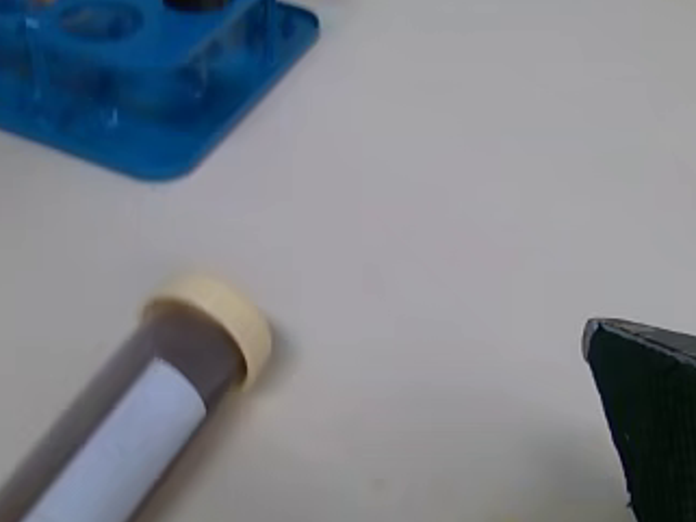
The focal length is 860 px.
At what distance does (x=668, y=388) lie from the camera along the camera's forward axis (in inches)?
3.52

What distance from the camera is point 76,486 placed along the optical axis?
0.166 metres

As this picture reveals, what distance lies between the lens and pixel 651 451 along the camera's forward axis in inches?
3.62

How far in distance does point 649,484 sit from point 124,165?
225 millimetres

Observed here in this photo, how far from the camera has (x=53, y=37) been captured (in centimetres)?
26.7

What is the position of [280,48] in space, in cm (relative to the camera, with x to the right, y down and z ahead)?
(-2.7, -8.4, 34.8)

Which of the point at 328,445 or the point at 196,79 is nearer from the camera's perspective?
the point at 328,445

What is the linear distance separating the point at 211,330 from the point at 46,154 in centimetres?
12.5

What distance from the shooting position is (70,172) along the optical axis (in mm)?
286

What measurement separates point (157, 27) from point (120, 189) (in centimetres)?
5.4

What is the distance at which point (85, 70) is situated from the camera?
307mm

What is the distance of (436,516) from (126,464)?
7.1cm

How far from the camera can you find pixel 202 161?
296mm

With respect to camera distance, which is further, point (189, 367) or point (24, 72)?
point (24, 72)

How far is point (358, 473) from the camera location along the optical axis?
0.204 metres

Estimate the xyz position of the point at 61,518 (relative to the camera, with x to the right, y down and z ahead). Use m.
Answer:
(-0.056, 0.051, 0.161)

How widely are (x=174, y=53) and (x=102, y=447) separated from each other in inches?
5.56

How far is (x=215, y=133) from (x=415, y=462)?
0.146 m

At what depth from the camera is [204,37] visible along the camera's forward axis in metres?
0.278

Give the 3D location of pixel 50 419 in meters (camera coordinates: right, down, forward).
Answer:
(-0.074, 0.039, 0.206)
